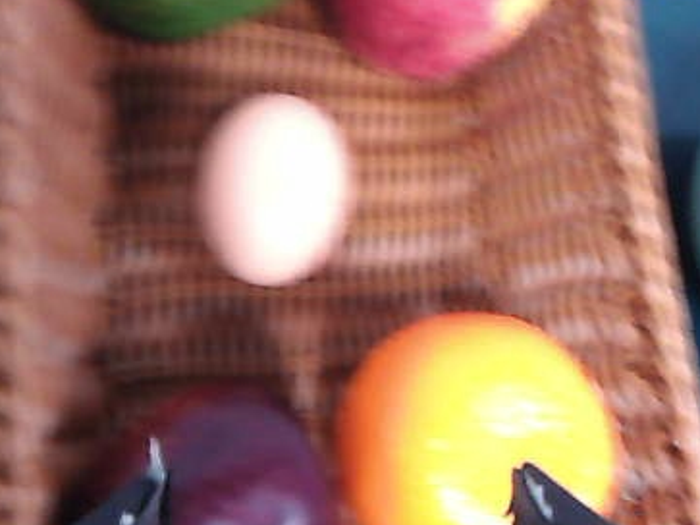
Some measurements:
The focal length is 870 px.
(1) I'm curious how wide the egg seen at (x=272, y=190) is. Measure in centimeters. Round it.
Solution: 5 cm
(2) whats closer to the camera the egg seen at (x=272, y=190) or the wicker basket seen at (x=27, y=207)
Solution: the wicker basket
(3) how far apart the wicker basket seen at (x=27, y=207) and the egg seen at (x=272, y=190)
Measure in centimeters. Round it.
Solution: 7 cm
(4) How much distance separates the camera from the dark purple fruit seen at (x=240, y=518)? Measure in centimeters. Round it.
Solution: 20 cm
